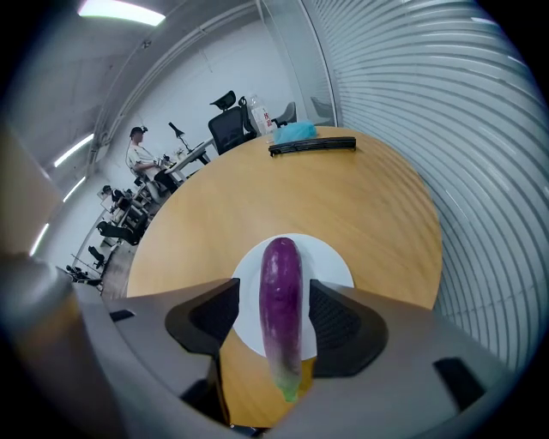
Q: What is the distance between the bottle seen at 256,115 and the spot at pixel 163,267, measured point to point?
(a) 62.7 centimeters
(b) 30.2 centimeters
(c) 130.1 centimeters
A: (a)
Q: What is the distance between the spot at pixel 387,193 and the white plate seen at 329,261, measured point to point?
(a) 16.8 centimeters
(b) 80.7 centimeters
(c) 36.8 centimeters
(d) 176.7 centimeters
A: (a)
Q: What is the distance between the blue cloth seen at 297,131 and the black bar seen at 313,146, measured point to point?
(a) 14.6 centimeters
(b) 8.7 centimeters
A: (a)
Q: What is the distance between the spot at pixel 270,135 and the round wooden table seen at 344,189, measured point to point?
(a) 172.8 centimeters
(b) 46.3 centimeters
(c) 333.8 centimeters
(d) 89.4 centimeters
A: (b)
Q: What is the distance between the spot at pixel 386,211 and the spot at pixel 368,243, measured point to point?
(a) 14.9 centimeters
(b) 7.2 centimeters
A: (b)
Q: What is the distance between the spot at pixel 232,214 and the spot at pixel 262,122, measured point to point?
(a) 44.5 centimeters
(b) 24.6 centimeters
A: (a)
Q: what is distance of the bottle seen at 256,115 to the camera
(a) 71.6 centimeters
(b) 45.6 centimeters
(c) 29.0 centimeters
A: (b)
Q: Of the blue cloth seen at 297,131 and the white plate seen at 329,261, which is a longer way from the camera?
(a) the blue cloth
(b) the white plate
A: (a)
